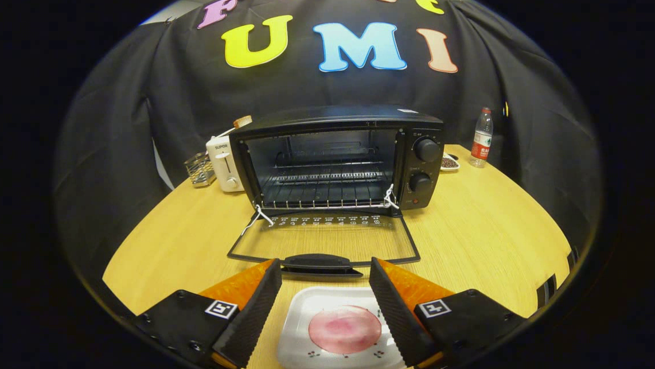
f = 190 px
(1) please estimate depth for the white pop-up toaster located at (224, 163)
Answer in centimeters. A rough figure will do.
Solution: 36 cm from the camera.
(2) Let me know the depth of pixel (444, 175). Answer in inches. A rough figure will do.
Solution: Somewhere near 17 in.
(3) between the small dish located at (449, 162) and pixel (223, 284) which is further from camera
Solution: The small dish located at (449, 162), by depth.
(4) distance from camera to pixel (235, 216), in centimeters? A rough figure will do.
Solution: It's roughly 33 cm from the lens.
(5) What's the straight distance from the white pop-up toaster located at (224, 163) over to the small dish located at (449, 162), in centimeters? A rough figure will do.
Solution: My estimate is 59 cm.
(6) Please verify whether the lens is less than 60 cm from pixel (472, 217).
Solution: Yep
